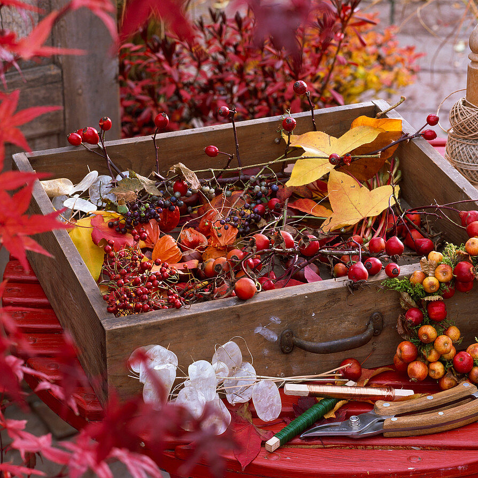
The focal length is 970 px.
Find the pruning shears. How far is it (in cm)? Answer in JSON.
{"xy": [413, 415], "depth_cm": 90.3}
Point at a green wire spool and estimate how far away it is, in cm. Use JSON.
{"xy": [300, 423], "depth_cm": 89.5}
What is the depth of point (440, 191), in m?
1.103
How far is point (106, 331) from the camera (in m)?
0.857
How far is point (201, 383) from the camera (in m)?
0.898
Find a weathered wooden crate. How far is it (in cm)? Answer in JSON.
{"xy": [263, 308], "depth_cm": 91.2}
